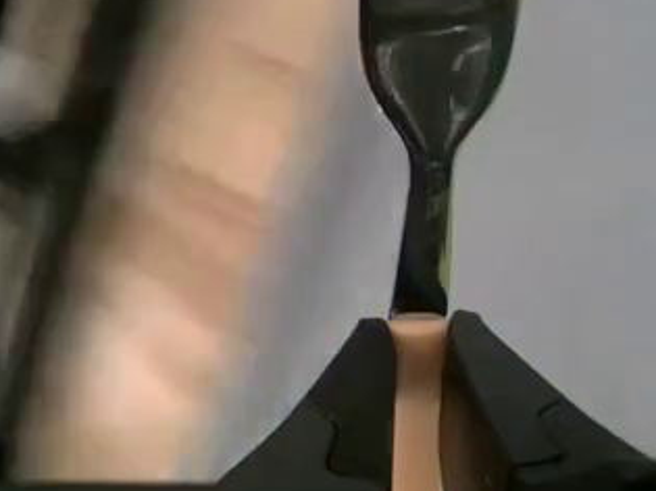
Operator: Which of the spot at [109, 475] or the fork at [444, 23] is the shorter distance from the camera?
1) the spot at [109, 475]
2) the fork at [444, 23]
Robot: 2) the fork at [444, 23]
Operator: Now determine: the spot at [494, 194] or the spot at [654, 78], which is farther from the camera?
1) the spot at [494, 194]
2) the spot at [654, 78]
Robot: 1) the spot at [494, 194]
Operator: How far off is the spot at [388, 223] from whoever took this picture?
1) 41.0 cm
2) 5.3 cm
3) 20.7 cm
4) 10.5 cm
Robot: 3) 20.7 cm
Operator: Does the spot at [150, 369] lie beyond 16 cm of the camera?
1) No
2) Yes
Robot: 2) Yes
